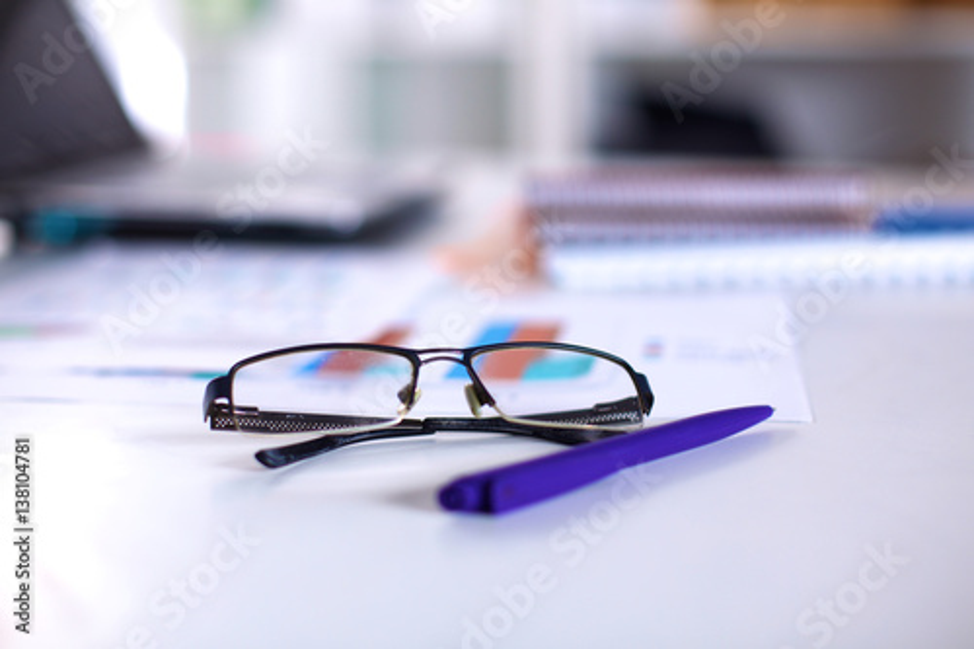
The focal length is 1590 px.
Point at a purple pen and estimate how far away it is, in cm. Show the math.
Pixel: (593, 460)
Opposite edges: (441, 503), (772, 410)
Size in the image = √((772 - 441)² + (503 - 410)²) = 344 px
Physical size ≈ 9.1 cm
Depth = focal length · physical size / size in the image = 1590 · 9.1 / 344 = 42.1 cm
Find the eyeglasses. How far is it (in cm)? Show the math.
Pixel: (394, 390)
Opposite edges: (203, 402), (647, 390)
Size in the image = √((647 - 203)² + (402 - 390)²) = 444 px
Physical size ≈ 13.8 cm
Depth = focal length · physical size / size in the image = 1590 · 13.8 / 444 = 49.4 cm
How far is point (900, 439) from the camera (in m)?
0.460
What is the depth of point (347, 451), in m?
0.458
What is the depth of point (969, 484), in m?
0.431
